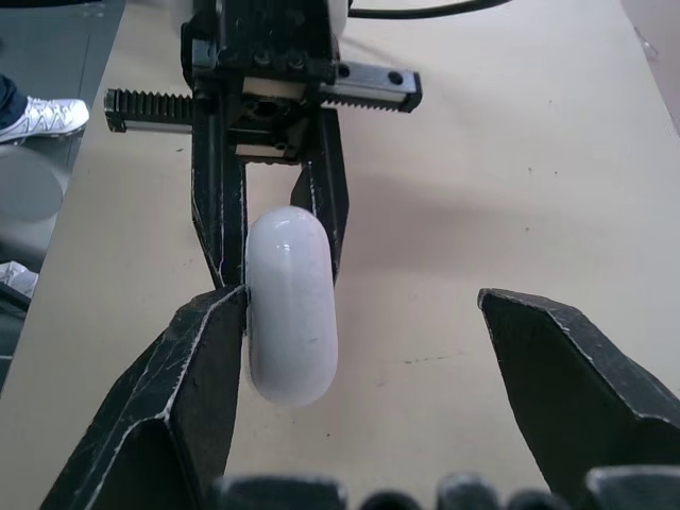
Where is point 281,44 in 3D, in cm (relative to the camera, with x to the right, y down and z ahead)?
(-1.7, -6.2, 11.9)

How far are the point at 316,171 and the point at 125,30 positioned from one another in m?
0.193

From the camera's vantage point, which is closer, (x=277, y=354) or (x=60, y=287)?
(x=277, y=354)

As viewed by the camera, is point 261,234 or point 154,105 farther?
point 154,105

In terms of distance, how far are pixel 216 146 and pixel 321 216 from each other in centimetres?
4.1

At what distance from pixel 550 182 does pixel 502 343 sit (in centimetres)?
18.4

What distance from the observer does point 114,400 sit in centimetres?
6.1

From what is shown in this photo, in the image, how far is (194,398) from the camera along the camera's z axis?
6.5 cm

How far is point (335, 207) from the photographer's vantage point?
136 mm

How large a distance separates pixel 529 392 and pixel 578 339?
1.9cm

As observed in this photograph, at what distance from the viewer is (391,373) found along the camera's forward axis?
17.3cm

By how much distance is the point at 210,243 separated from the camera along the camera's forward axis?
0.382 ft

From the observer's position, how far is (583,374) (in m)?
0.066

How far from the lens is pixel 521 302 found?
84mm

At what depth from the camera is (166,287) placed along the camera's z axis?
18.2cm

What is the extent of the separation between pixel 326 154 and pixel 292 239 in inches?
2.02

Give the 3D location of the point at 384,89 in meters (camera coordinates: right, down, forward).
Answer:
(0.014, -0.056, 0.137)

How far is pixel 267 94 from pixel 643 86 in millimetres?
310

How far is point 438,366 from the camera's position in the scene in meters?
0.176

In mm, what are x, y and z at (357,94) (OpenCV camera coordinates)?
(6, -53, 135)

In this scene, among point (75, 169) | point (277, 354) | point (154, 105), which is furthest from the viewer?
point (75, 169)

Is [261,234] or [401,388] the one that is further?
[401,388]

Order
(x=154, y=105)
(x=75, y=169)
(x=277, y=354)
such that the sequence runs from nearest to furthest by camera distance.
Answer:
1. (x=277, y=354)
2. (x=154, y=105)
3. (x=75, y=169)
